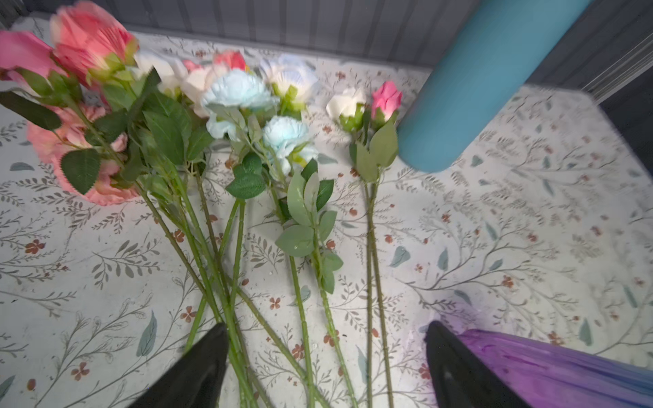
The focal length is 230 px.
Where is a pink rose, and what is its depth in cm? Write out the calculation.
Pixel: (89, 36)
Edges: (64, 66), (111, 15)
Size in the image = sqrt((111 - 64)**2 + (66 - 15)**2) = 69 px
Real size ~ 6.8 cm
Depth = focal length * real size / size in the image = 230 * 6.8 / 69 = 22.7 cm
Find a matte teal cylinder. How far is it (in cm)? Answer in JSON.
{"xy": [508, 36], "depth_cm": 20.1}
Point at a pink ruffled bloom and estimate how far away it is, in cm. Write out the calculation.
Pixel: (386, 95)
Edges: (385, 119), (388, 81)
Size in the image = sqrt((388 - 385)**2 + (119 - 81)**2) = 38 px
Real size ~ 5.5 cm
Depth = focal length * real size / size in the image = 230 * 5.5 / 38 = 33.3 cm
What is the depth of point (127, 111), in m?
0.25
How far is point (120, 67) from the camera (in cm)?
23.9
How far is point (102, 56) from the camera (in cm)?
22.7
